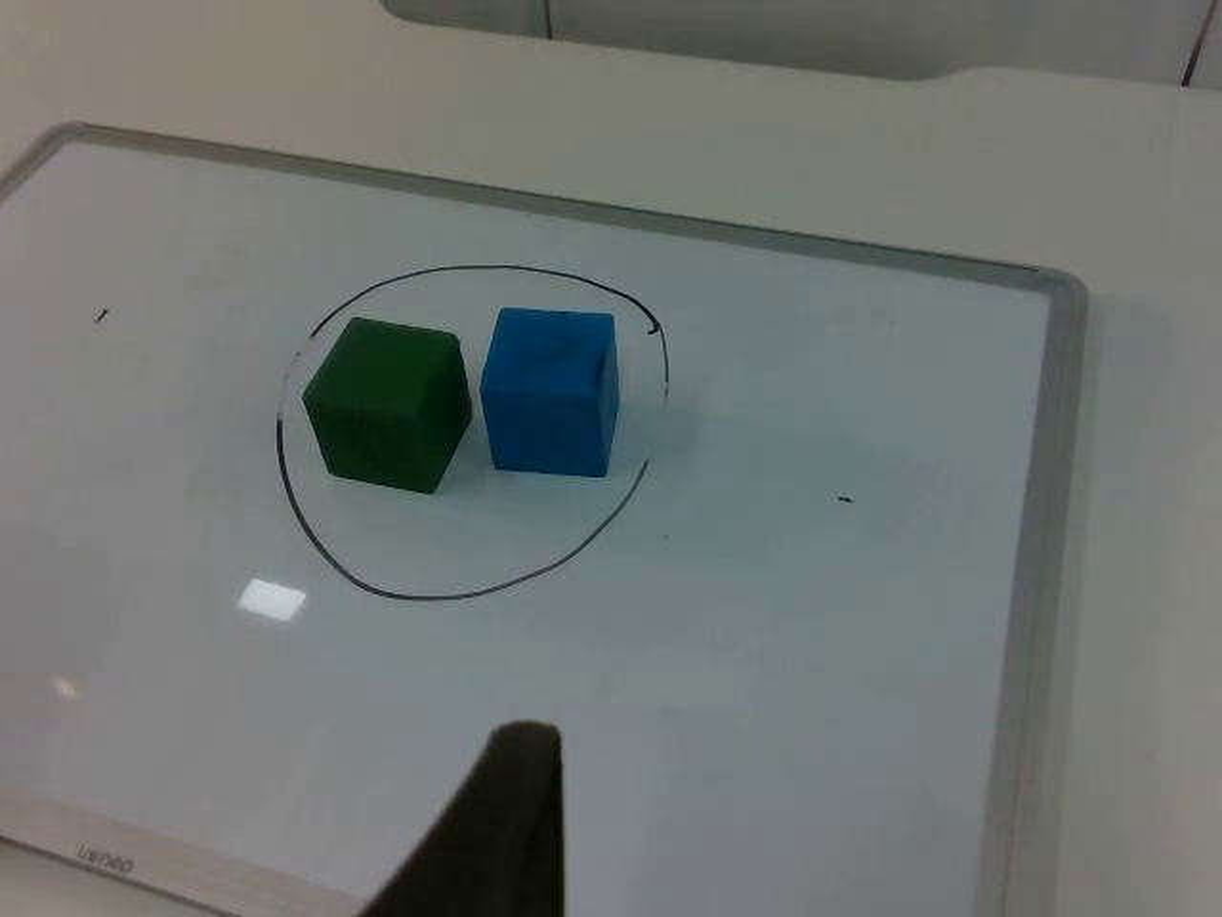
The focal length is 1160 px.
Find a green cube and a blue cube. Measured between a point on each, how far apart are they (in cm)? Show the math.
Green cube: at (386, 402), depth ≈ 45.8 cm
Blue cube: at (550, 392), depth ≈ 45.3 cm
Difference in the image plane ≈ 6.5 cm
Depth difference = 45.8 - 45.3 = 0.5 cm
Distance = √(difference in the image plane² + depth difference²) = √(6.5² + 0.5²) = 6.5 cm
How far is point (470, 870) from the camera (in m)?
0.088
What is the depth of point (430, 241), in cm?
60.7
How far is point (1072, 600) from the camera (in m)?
0.445
